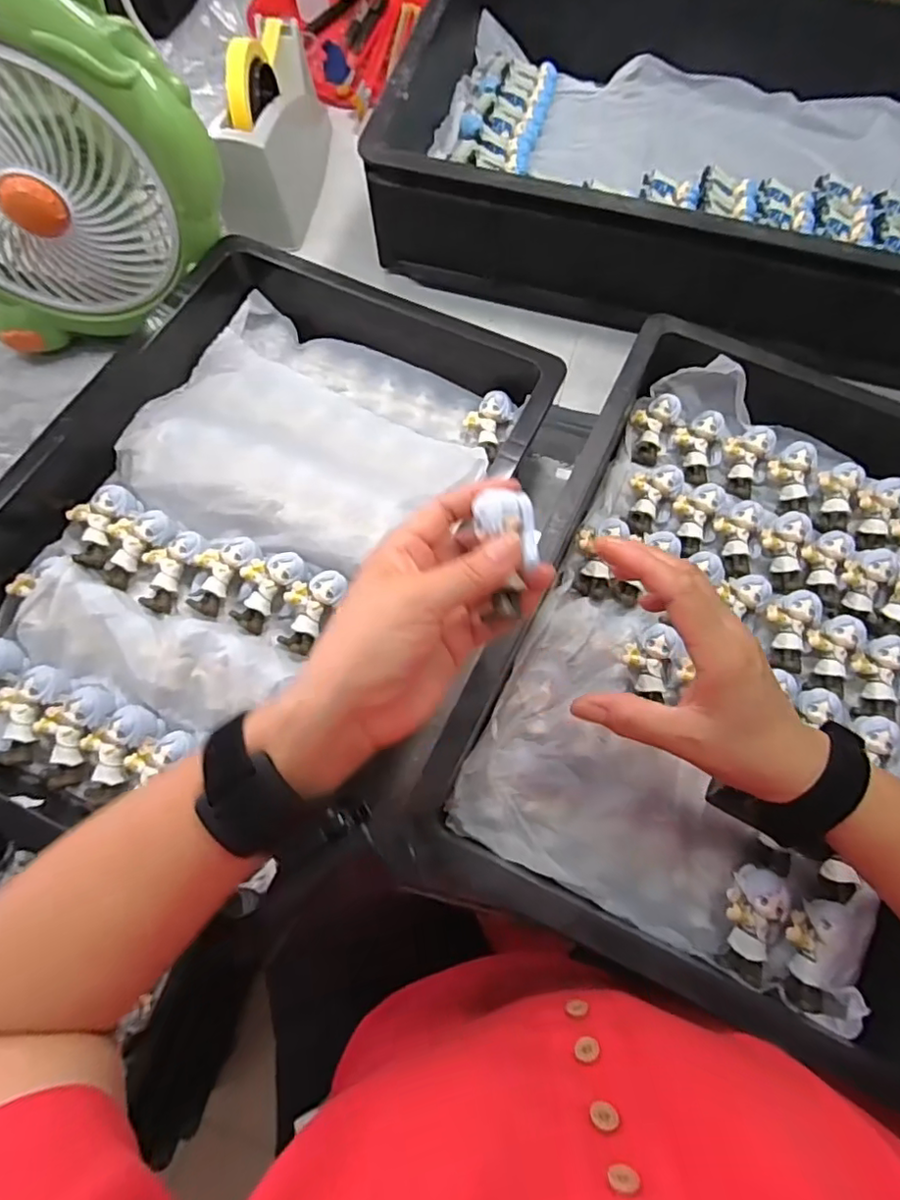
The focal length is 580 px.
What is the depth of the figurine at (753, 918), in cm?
35.7
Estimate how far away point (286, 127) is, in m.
0.542
